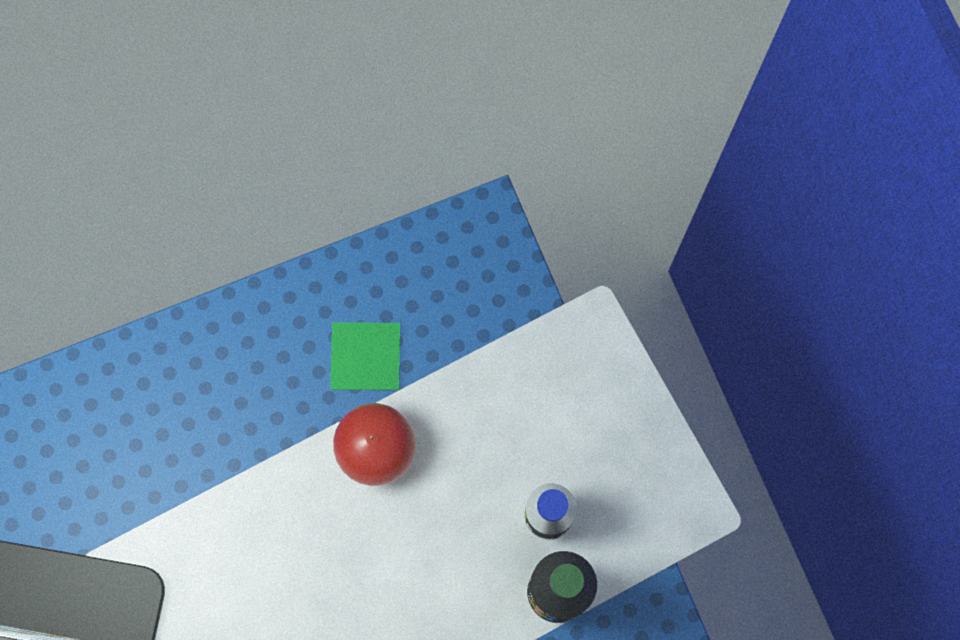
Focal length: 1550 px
Prompt: So how far away from us is point (75, 578) in this picture? Answer in feet.
Response: 5.2 feet

Prompt: camera to the tile seen at (365, 356) distance pls
Answer in feet.
Response: 5.4 feet

Prompt: Which is farther out, the bottle seen at (562, 587) or point (527, 127)?
Response: point (527, 127)

Prompt: depth of point (335, 344)
Answer in feet.
Response: 5.4 feet

Prompt: At what distance from the camera does point (785, 29) appear? Answer in feet.
Response: 5.2 feet

